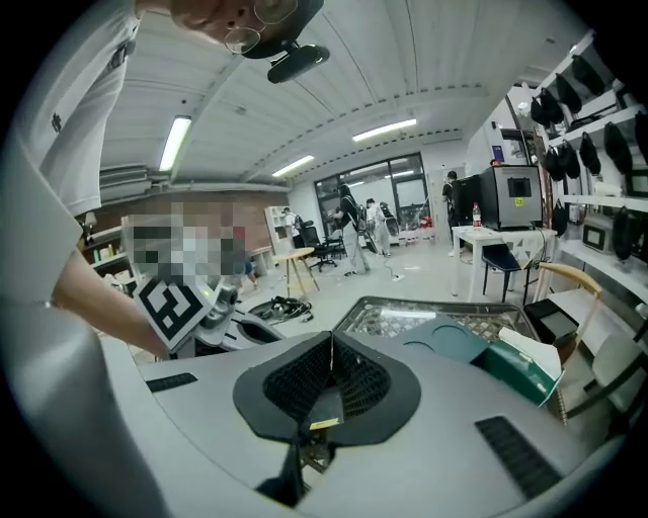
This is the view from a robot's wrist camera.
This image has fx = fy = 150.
Which one is closer up, pixel (446, 246) or pixel (411, 207)? Answer in a sentence. Pixel (446, 246) is the nearer one.
How far into the scene is pixel (258, 273), counting from the camera, in feet? Answer in a sentence. I'd say 13.1 ft.
Work out how far pixel (356, 172) is from the camera's viewpoint. Measure in feet. Tell me briefly. Depth: 14.1 ft.
how far away is pixel (373, 140) from the camera in this shot
Measure in feet. Tell me briefly. 10.4 ft or so.
Tell me the distance from the viewpoint to pixel (257, 241). Measure in feet. Tell me briefly. 13.9 ft from the camera.
Depth reading at pixel (272, 207), in feet? Answer in a sentence. The depth is 14.7 ft.
